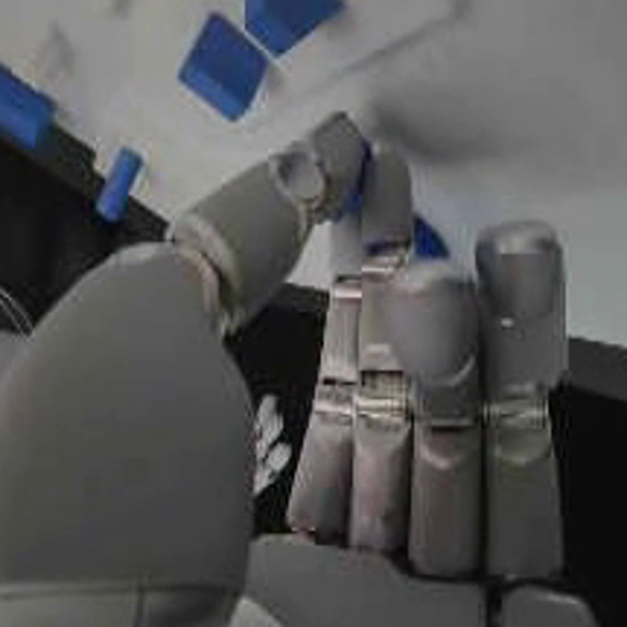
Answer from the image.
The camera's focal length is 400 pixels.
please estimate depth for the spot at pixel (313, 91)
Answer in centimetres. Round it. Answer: I'd say 12 cm.
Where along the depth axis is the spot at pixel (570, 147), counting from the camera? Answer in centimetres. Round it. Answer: Maybe 9 cm.
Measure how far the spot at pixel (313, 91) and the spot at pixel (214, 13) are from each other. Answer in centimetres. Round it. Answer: That's roughly 4 cm.
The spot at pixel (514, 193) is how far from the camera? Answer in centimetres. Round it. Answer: It's 12 cm away.
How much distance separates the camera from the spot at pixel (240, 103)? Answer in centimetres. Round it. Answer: I'd estimate 10 cm.
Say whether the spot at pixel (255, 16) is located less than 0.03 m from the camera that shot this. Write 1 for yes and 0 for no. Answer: 0
